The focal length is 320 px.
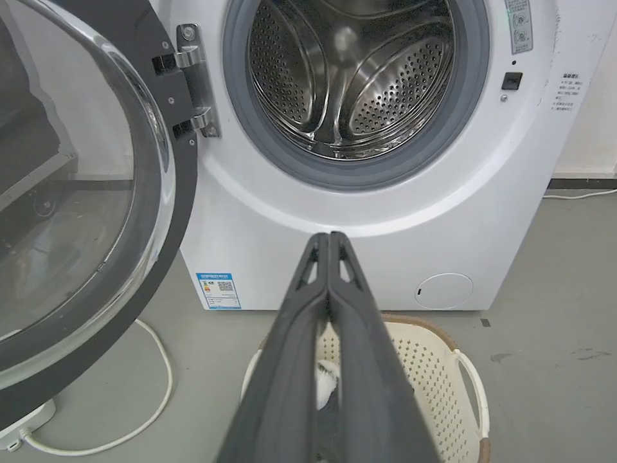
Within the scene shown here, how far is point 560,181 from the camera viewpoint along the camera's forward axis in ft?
3.207

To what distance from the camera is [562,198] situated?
965 mm

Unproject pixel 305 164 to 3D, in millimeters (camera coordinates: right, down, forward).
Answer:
(-5, -102, 484)

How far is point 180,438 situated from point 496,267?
0.615m

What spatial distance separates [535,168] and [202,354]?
26.29 inches

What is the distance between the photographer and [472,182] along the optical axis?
18.07 inches

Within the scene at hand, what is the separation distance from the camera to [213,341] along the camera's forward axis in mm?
657

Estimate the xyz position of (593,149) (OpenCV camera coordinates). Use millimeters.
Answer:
(931, -268, 912)

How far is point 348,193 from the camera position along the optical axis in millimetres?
500

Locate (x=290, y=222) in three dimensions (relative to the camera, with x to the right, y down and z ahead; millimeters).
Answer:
(-29, -14, 528)

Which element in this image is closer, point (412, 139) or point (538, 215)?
point (412, 139)

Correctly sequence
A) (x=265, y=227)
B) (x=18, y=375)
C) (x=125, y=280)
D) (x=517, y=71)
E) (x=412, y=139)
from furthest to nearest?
1. (x=265, y=227)
2. (x=412, y=139)
3. (x=517, y=71)
4. (x=125, y=280)
5. (x=18, y=375)

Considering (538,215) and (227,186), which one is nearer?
(227,186)

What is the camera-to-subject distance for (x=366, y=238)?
52.9cm

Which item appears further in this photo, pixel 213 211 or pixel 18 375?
pixel 213 211

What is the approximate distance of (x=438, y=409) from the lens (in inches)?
18.10

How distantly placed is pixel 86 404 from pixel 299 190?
53.7 centimetres

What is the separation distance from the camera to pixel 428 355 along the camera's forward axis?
48.6 cm

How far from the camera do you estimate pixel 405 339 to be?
1.650 ft

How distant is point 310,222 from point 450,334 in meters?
0.382

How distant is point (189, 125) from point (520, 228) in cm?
52.9

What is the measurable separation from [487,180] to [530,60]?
0.163m

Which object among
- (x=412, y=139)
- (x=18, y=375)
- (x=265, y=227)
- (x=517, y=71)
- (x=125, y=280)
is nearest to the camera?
(x=18, y=375)
